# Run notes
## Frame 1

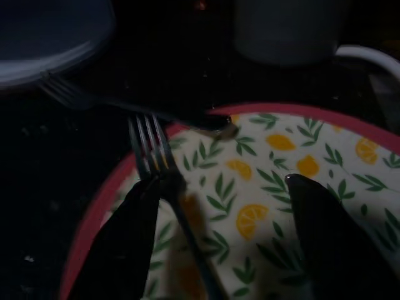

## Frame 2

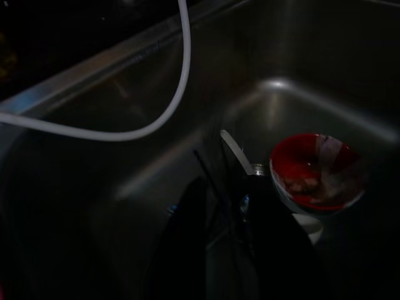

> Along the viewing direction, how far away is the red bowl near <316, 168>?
Looks like 369 millimeters.
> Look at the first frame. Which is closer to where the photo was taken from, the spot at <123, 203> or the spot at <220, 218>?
The closer one is the spot at <123, 203>.
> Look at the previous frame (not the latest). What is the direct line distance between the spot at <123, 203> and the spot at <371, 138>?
155 millimeters or so.
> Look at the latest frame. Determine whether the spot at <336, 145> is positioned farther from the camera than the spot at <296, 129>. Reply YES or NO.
NO
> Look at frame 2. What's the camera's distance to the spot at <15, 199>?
Maybe 213 millimeters.
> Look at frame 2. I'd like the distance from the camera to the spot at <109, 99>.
Roughly 302 millimeters.
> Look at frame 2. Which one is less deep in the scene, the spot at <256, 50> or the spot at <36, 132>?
The spot at <36, 132> is the nearer one.
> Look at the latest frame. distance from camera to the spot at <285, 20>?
Approximately 416 millimeters.
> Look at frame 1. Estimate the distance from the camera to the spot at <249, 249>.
I'd estimate 122 millimeters.
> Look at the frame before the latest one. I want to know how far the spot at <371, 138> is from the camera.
I'd say 161 millimeters.
